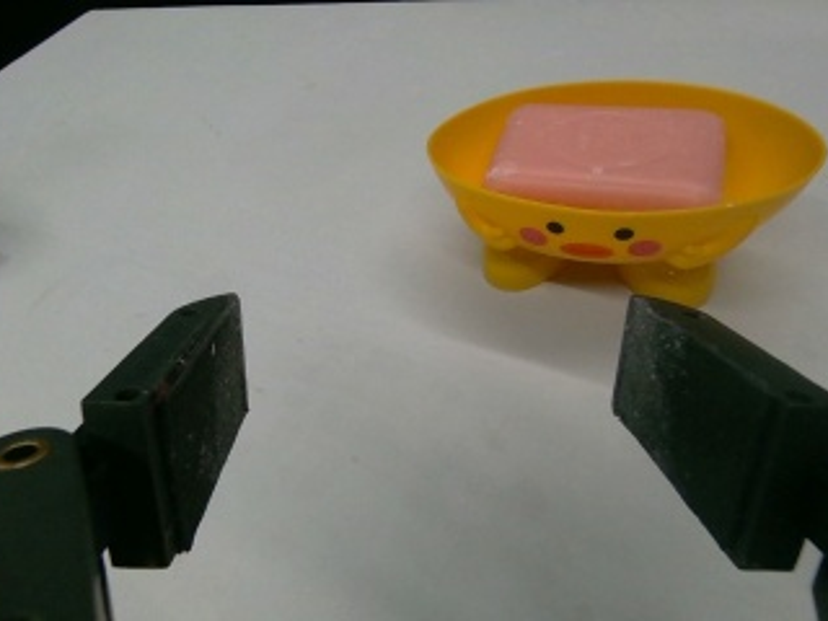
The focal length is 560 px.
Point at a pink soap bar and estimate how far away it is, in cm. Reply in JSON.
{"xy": [586, 156], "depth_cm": 19.1}
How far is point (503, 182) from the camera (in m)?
0.193
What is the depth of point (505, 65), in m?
0.345
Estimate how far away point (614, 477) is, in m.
0.177
